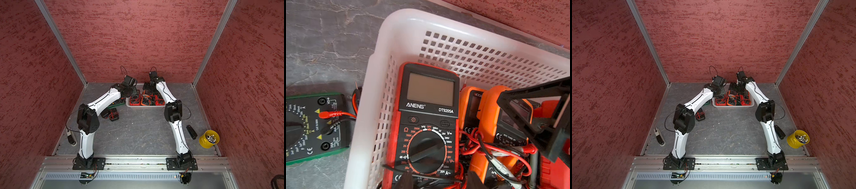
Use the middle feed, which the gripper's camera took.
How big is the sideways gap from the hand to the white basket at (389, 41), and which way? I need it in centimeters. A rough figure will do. Left: 5 centimeters
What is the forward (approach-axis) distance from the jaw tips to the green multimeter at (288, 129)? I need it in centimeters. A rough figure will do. 8 centimeters
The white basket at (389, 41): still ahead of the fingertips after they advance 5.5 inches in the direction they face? No
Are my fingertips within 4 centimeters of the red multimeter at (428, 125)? No
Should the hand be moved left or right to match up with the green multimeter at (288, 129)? Left
